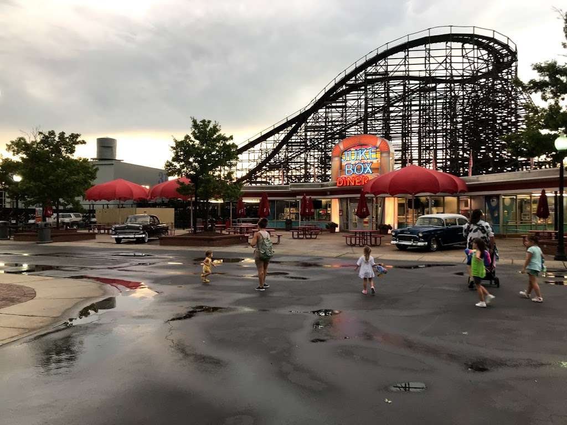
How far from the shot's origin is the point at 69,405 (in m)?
4.25

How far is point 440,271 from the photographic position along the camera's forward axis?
542 inches

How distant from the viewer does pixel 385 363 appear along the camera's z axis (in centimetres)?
548

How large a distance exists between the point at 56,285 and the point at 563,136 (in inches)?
704

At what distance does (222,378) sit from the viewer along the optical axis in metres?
4.96

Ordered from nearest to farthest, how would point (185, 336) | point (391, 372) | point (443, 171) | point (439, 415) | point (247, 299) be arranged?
point (439, 415) < point (391, 372) < point (185, 336) < point (247, 299) < point (443, 171)

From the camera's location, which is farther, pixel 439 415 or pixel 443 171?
pixel 443 171

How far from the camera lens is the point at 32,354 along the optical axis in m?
5.77

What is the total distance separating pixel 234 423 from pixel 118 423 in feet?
3.43

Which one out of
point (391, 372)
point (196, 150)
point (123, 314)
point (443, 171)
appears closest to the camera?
point (391, 372)

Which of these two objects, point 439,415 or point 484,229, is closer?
point 439,415

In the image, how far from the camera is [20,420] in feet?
13.0

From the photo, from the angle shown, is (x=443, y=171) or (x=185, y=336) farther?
(x=443, y=171)

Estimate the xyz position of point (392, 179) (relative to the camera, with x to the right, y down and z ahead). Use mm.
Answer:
(6377, -1931, 25453)

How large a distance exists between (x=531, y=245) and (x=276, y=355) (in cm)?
658

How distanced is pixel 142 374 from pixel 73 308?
4174 millimetres

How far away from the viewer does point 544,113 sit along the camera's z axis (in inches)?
746

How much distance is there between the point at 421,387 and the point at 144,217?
25288 mm

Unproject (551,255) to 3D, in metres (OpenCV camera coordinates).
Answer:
(11.46, 1.83, 18.55)

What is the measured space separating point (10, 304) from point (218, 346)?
515cm

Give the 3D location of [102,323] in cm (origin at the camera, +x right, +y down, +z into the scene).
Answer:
(-310, 190, 745)

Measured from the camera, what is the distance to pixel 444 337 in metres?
6.59

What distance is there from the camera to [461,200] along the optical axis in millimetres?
31516
